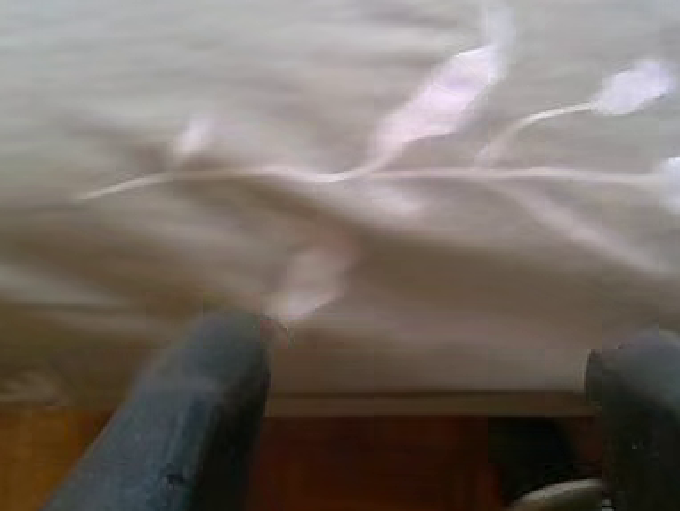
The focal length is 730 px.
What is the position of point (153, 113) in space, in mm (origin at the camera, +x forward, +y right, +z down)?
(276, -69, -52)

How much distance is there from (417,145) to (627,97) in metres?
0.075

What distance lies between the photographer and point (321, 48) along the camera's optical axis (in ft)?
0.889

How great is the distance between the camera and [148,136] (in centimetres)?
27.4

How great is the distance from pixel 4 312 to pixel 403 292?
158 millimetres

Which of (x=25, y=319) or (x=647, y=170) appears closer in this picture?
(x=647, y=170)

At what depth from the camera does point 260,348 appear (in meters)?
0.095

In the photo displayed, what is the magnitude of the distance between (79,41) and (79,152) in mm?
43

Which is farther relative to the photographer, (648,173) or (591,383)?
(648,173)

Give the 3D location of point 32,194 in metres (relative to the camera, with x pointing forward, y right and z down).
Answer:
(0.279, -0.116, -0.022)

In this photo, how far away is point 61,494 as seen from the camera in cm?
6.2

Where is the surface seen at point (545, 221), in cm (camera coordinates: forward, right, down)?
(24.8, 7.1, -1.1)

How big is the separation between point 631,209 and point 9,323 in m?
0.239

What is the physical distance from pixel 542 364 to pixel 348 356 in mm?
72

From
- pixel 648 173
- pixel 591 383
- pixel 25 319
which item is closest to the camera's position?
pixel 591 383

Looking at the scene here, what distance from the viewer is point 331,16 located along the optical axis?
0.895 ft

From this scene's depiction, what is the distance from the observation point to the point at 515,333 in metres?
0.254

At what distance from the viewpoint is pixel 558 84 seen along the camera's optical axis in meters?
0.255

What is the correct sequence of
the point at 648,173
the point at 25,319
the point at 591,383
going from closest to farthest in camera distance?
the point at 591,383 → the point at 648,173 → the point at 25,319

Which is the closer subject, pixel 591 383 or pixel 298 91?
pixel 591 383

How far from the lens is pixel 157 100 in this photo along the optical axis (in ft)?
0.907

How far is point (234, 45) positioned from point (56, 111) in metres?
0.072

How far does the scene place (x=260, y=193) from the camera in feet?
0.870
